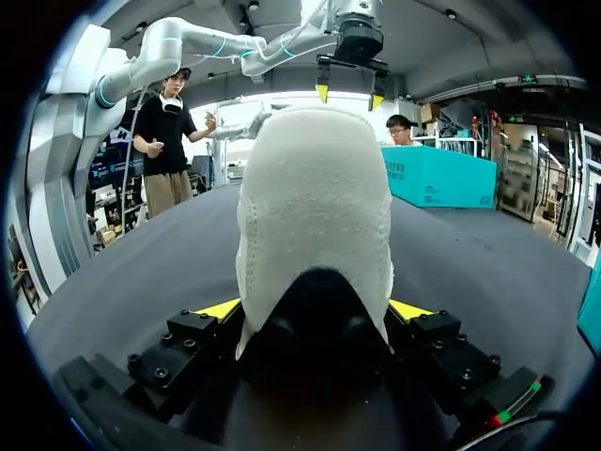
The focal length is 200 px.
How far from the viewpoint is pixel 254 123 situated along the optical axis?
1.444 m

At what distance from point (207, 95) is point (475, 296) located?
5.801 metres

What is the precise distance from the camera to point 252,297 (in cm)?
7.5

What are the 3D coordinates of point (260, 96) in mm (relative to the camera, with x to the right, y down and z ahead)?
(-1341, -3306, 3884)

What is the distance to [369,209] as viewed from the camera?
6.9 cm

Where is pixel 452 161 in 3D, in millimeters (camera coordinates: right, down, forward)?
(319, -164, 359)

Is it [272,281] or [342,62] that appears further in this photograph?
[342,62]

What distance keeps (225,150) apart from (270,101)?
0.855 metres

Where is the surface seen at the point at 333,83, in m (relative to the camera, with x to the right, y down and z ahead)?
(0.458, -3.666, 3.873)

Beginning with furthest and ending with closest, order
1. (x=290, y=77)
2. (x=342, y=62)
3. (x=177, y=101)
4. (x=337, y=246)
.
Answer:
(x=290, y=77), (x=177, y=101), (x=342, y=62), (x=337, y=246)

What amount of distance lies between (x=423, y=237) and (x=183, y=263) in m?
0.313

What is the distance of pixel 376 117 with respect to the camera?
4.294 m

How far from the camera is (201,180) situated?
6.481ft

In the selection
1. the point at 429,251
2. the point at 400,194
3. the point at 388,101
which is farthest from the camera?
the point at 388,101

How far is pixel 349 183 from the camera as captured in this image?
0.220 ft

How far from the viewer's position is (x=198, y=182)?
1955mm

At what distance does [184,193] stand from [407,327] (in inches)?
63.02

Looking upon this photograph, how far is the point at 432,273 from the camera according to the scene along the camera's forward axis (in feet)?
0.545

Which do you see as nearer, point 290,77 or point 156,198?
point 156,198

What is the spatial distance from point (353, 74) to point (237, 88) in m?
2.963

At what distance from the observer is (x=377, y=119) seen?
431.0 cm

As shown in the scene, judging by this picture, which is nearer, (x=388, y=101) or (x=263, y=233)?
(x=263, y=233)

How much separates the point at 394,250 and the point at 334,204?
17.7cm
